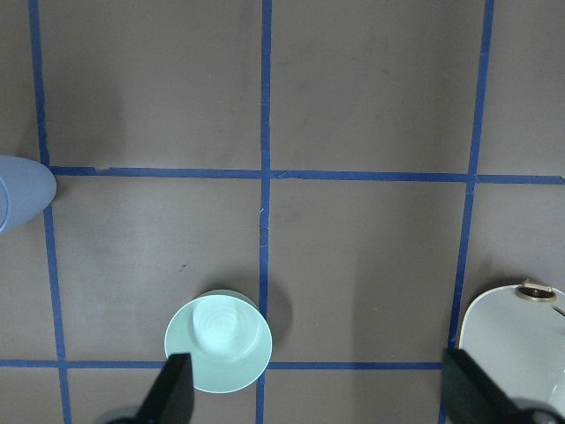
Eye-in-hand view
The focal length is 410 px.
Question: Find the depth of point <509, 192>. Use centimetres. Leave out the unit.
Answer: 47.4

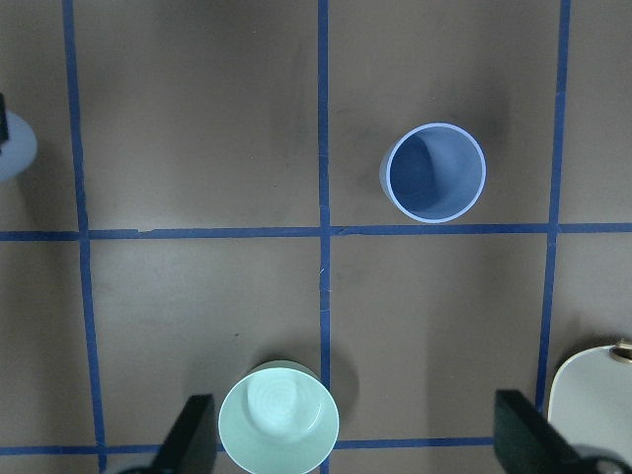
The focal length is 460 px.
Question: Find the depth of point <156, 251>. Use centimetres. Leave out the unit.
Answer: 46.8

